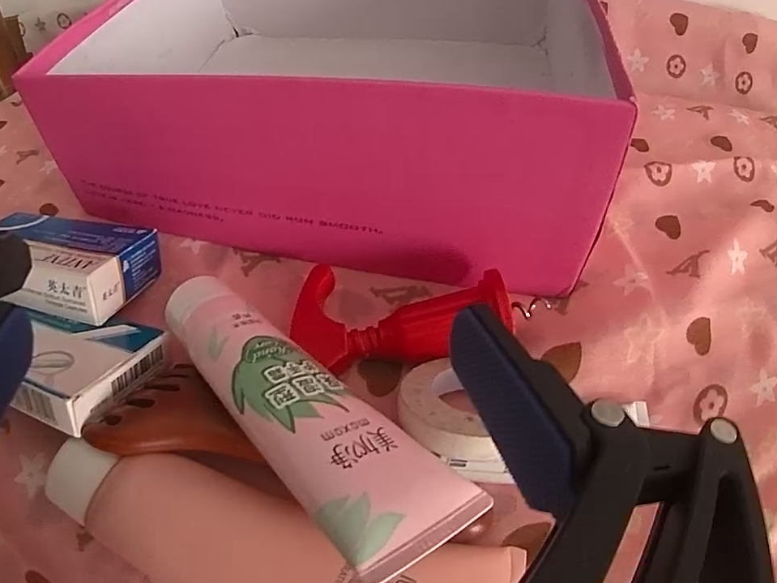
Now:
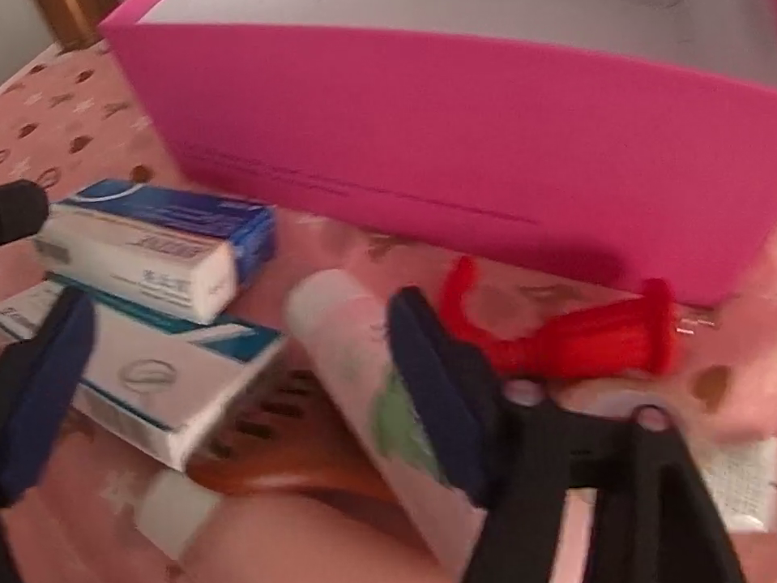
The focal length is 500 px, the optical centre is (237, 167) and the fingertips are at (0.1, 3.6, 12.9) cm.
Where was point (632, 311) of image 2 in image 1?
[463, 299]
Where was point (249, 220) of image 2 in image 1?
[137, 241]
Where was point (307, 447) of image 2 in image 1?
[182, 414]
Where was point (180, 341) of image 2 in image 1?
[78, 338]
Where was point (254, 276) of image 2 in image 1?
[142, 289]
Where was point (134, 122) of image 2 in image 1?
[42, 167]
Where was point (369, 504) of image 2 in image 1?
[239, 464]
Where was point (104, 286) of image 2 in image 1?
[15, 299]
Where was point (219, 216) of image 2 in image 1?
[111, 239]
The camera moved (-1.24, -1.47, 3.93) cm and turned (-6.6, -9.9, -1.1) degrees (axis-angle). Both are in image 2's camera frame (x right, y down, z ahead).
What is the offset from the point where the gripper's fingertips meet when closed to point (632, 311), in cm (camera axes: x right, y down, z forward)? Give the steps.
Match in image 1: (463, 299)
Lens distortion: too large to triangulate
Estimated depth ≈ 12.1 cm
Right of the camera ≈ 13.0 cm
Down from the camera ≈ 4.8 cm
From the fingertips = (right, down, depth) - fingertips = (13.0, 4.8, 12.1) - (0.1, 3.6, 12.9) = (12.9, 1.2, -0.8) cm
Would closing now pinch that exact spot? no
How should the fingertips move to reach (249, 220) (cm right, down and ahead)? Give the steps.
Match in image 1: (137, 241)
Lens distortion: small
Without the rotation = (137, 241) rotated by (6.6, 9.9, 1.1) degrees = (225, 181)
Disparity in y = 181 - 220 = -39 px
Pixels from centre = 181 - 167 = 14 px
Depth = (focal length · move down - pixels from centre · move ahead) / disparity = (500 · (-1.47) - 14 · 3.93) / (-39) = (-735 - 55.02) / (-39) = -790.02 / (-39) = 20.3 cm
Right of the camera = (x - centre x) · depth / focal length = (249 - 237) · 20.3 / 500 = 0.5 cm
Down from the camera = (y - centre y) · depth / focal length = (220 - 167) · 20.3 / 500 = 2.2 cm
From the fingertips = (right, down, depth) - fingertips = (0.5, 2.2, 20.3) - (0.1, 3.6, 12.9) = (0.4, -1.4, 7.4) cm
Would closing now pinch that exact spot? no
